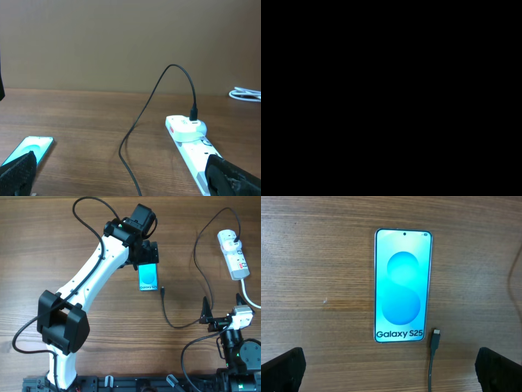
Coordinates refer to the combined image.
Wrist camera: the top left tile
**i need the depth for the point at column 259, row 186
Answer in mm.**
64 mm or so.

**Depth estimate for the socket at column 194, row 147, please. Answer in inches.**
I'd estimate 13.7 in.

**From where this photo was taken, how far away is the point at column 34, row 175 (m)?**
About 0.091 m.

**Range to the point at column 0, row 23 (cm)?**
It's about 56.0 cm away.

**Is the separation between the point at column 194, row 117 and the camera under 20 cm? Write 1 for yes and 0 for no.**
0

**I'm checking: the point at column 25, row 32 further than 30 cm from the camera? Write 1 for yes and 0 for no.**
1

